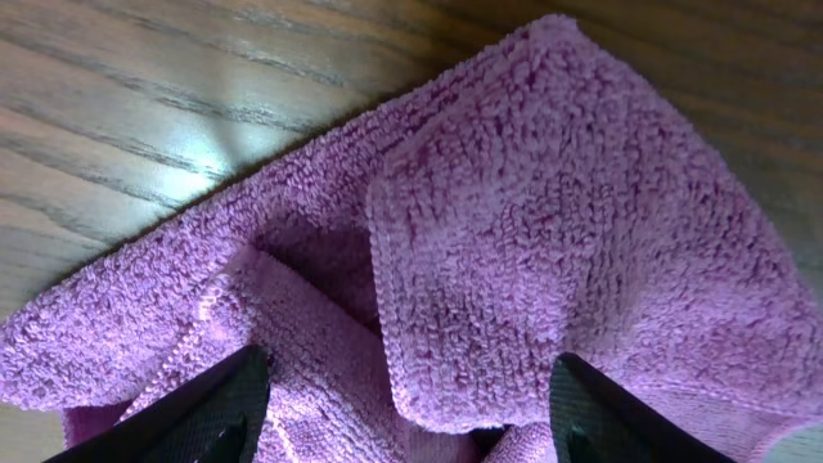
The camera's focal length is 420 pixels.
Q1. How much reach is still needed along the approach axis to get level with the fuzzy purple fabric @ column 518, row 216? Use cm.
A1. 2.4 centimetres.

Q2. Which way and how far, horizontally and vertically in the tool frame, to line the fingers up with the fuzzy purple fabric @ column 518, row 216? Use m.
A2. 0.028 metres to the right / 0.031 metres up.

